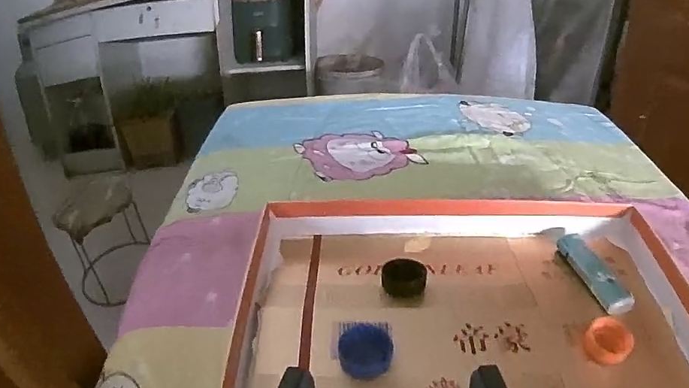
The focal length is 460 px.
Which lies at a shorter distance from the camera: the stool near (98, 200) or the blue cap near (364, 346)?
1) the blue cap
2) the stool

1

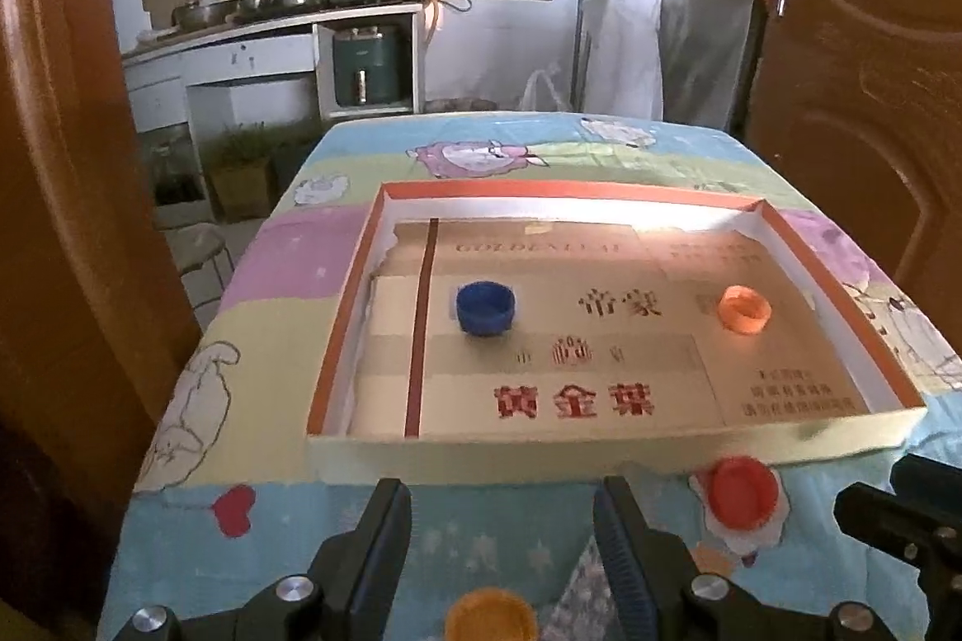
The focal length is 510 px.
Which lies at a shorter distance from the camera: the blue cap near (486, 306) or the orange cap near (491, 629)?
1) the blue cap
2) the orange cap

2

